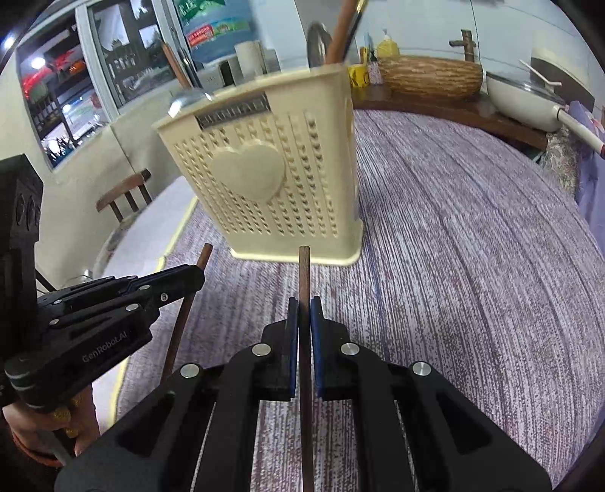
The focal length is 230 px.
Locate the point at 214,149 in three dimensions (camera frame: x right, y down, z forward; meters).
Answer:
(-0.060, -0.064, 0.140)

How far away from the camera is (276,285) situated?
20.1 centimetres

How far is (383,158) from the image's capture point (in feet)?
1.032

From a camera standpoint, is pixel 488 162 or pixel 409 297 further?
pixel 488 162

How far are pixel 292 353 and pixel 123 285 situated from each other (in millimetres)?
128

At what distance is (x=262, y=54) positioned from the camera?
0.555 m

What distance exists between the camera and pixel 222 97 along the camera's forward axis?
0.356ft

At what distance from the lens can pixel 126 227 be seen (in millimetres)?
621

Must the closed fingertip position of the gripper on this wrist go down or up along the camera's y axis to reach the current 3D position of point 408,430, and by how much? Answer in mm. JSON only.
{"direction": "down", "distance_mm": 24}

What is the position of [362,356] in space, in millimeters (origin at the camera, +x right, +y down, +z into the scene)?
(21, 40, 74)

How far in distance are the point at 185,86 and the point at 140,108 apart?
2.754 feet

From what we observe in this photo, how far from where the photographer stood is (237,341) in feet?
0.558

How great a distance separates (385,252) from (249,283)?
0.127m

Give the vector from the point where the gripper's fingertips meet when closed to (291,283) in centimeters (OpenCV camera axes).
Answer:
(-1.1, -0.3, 7.0)

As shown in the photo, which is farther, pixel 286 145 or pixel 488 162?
pixel 488 162

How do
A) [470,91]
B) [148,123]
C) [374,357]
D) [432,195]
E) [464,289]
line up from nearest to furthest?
[374,357] → [464,289] → [432,195] → [470,91] → [148,123]

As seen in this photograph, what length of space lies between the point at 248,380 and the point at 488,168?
1.253 feet

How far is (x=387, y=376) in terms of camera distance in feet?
0.209

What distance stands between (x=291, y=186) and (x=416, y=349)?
0.140 meters

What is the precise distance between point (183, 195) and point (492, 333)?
0.473 m

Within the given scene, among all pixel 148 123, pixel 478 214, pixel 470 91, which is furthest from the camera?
pixel 148 123

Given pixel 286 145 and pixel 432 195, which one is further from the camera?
pixel 432 195

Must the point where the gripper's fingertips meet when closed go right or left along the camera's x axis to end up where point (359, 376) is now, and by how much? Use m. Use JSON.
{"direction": "right", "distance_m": 0.017}

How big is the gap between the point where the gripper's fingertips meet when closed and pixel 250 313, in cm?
7.5

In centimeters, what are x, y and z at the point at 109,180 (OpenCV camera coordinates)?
(-75.9, -25.1, 65.1)

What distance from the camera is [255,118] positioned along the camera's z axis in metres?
0.117

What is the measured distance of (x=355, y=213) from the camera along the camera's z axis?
0.178 meters
